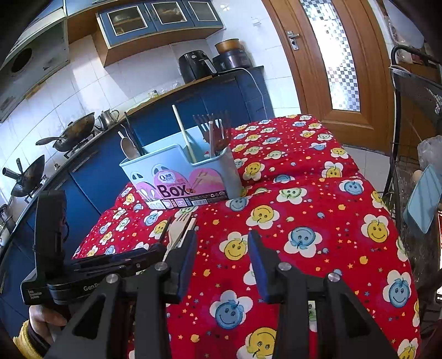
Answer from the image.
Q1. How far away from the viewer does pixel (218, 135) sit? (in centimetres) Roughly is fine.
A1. 18 cm

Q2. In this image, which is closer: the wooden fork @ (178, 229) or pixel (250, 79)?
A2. The wooden fork @ (178, 229)

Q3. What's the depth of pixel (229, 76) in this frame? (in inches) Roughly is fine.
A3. 40 in

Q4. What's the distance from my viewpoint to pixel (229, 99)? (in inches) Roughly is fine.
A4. 42 in

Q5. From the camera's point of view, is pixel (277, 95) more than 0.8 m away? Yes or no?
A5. Yes

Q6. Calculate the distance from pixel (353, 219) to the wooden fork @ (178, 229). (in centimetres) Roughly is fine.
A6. 22 cm

